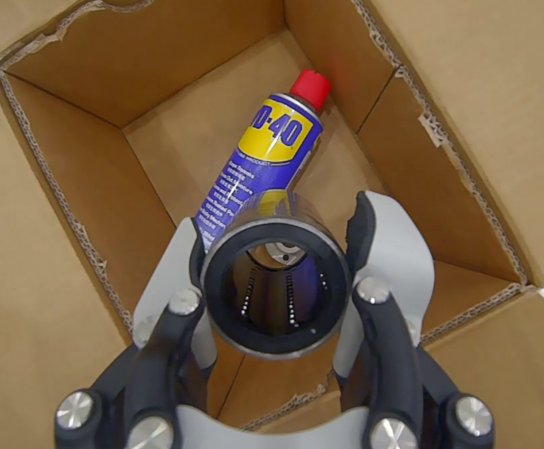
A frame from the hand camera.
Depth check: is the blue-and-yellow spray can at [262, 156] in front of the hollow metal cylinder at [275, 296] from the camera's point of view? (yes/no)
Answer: No.
